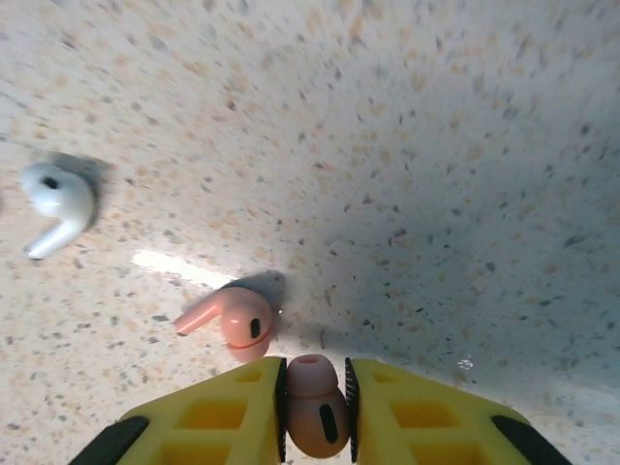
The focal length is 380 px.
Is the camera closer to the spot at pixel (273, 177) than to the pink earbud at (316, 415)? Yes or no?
No.
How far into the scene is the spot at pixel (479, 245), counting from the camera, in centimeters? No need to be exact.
10 centimeters.
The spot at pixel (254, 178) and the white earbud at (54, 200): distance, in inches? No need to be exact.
2 inches.
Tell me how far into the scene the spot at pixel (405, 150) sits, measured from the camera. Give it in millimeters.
100 millimeters.
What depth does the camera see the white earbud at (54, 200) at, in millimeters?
107 millimeters.
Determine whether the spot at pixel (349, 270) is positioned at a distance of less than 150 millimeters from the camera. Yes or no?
Yes.
